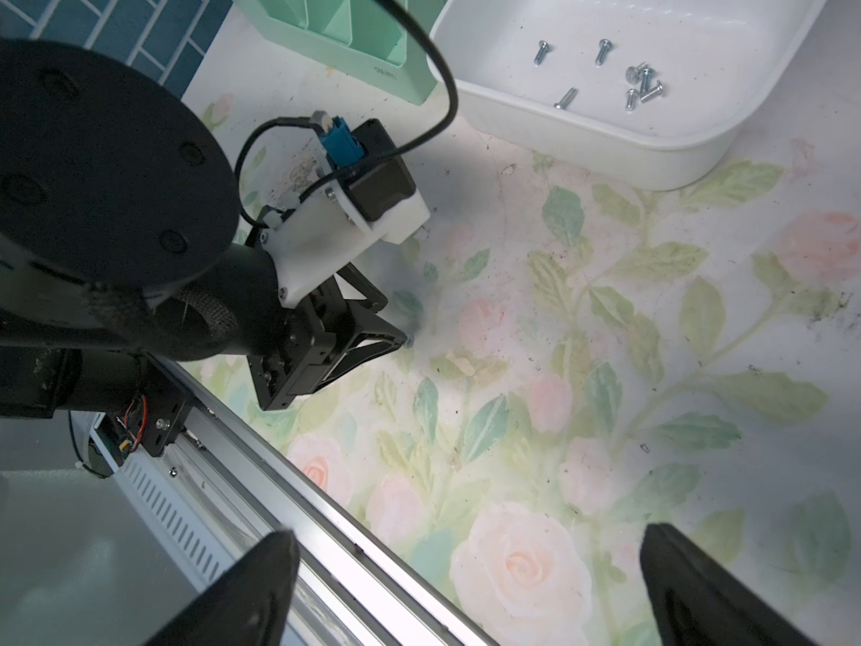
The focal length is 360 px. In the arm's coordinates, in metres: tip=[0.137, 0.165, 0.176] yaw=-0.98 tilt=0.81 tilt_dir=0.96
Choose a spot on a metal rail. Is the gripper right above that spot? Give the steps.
Metal rail: at (268, 454)
Spot straight below the gripper: (549, 481)
Gap right in the image: about -0.261 m
Gap up in the image: about 0.013 m
Image right, in the arm's axes = (cos(yaw), sin(yaw)) = (cos(-0.98), sin(-0.98)) = (0.557, -0.830)
Image up, in the arm's axes = (-sin(yaw), cos(yaw)) = (0.830, 0.557)
Move = gap right * image right + gap up * image up = -0.261 * (0.557, -0.830) + 0.013 * (0.830, 0.557) = (-0.135, 0.224) m
New position = tip + move = (0.137, 0.165) + (-0.135, 0.224) = (0.002, 0.389) m
Length of the move = sqrt((-0.135)^2 + 0.224^2) = 0.262 m
Lined up (within 0.02 m)? 0.262 >= 0.02, so no
